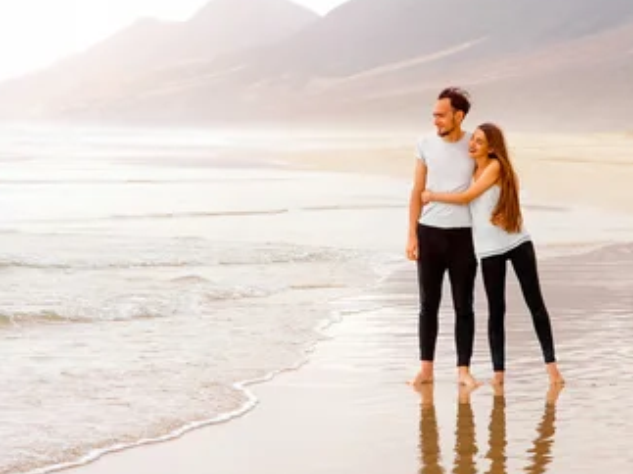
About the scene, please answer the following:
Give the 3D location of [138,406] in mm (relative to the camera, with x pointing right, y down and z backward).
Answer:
(-1033, 985, -9530)

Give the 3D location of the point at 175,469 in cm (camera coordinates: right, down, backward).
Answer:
(-67, 111, -784)

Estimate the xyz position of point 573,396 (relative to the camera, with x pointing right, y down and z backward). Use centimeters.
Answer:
(154, 96, -971)

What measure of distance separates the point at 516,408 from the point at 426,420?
0.64 metres

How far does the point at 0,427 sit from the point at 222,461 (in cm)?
152

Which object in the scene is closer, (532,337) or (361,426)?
(361,426)

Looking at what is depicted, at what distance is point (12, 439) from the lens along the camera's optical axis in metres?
8.53

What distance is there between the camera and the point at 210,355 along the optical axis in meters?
11.6

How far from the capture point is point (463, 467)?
25.7 feet

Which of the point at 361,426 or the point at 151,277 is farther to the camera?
the point at 151,277

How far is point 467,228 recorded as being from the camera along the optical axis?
1038 cm

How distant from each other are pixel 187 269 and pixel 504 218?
29.1 ft

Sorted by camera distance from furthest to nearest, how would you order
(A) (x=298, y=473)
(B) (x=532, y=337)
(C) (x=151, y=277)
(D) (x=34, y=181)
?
(D) (x=34, y=181) > (C) (x=151, y=277) > (B) (x=532, y=337) > (A) (x=298, y=473)

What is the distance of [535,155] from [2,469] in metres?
50.0

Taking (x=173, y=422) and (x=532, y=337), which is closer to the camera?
(x=173, y=422)

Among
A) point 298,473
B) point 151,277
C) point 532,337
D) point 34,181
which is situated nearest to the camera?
point 298,473

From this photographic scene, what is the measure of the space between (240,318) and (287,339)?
1.50 metres

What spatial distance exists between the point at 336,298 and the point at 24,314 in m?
2.99

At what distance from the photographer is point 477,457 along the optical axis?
808 centimetres

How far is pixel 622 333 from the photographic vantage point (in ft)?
40.9

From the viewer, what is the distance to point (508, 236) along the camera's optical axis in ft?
33.8

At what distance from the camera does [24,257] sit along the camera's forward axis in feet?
64.4

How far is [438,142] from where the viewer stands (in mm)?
10330
